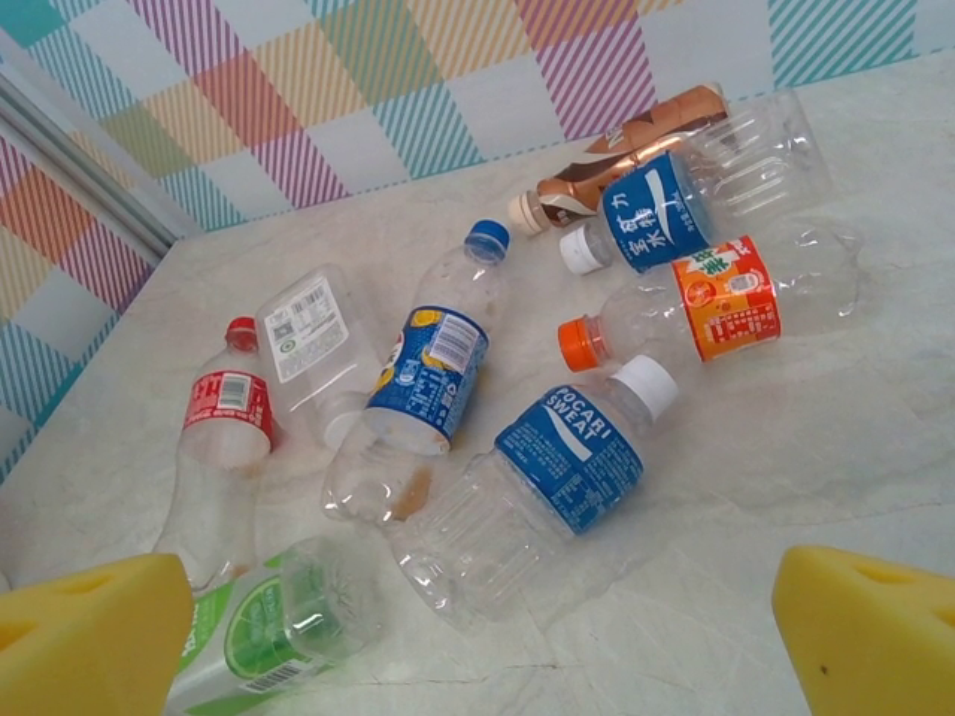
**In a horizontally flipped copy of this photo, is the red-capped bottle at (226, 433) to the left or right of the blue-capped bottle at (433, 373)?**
right

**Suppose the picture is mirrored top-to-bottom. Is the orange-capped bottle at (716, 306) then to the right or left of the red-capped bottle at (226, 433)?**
right

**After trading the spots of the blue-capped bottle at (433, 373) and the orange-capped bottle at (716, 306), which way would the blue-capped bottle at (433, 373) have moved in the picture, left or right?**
right

